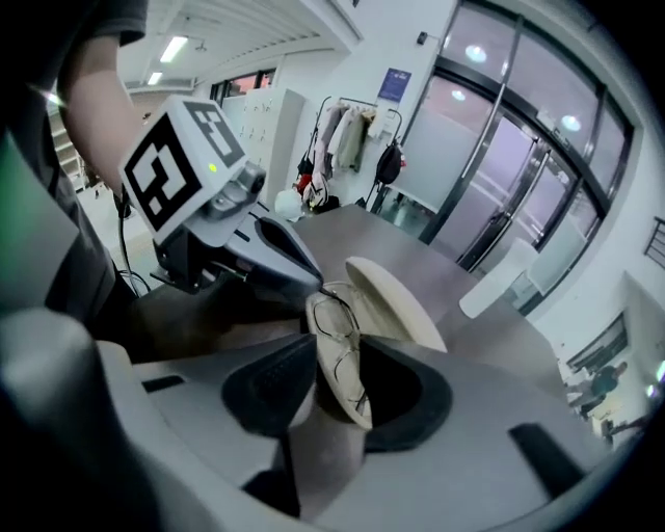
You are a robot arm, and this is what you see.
What is the depth value of the spot at (413, 191) in metres? A rough figure will do.
Looking through the camera, the spot at (413, 191) is about 2.0 m away.

Is the spot at (235, 327) in excess of 0.3 m from the lens?
No.

Need depth of the spot at (259, 142) from the camera. Use metres. A rough figure will do.
The z-distance from the camera to the spot at (259, 142) is 2.0 m.

What distance separates the spot at (399, 185) from the camera in metres? A rough figure will do.
Seen from the camera, the spot at (399, 185) lies at a depth of 2.1 m.

distance from camera to the spot at (402, 212) in metres? A rough figure will do.
In camera coordinates, the spot at (402, 212) has a depth of 2.2 m.

